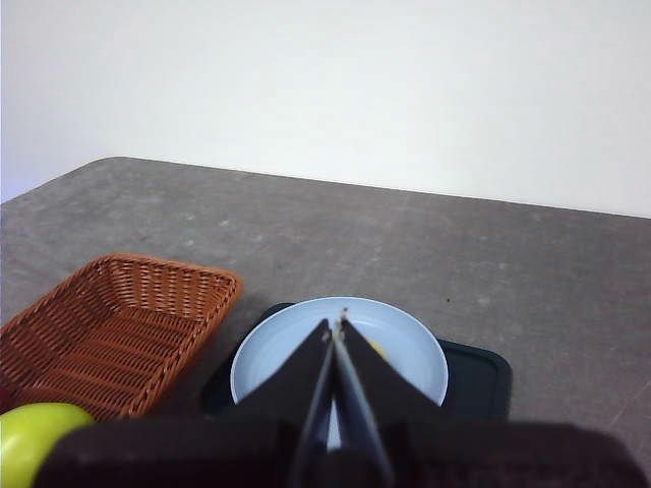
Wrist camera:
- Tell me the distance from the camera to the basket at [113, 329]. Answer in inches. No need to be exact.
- ~20 inches
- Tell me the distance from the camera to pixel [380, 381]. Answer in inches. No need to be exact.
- ~4 inches
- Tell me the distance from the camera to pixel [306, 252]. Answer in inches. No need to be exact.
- ~25 inches
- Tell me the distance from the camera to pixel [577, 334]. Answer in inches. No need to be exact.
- ~19 inches
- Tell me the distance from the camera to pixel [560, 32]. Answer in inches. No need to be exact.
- ~24 inches
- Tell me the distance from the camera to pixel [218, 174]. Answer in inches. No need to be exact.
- ~35 inches
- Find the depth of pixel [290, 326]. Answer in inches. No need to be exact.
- ~19 inches
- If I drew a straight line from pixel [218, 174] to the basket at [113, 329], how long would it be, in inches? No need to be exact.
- ~18 inches
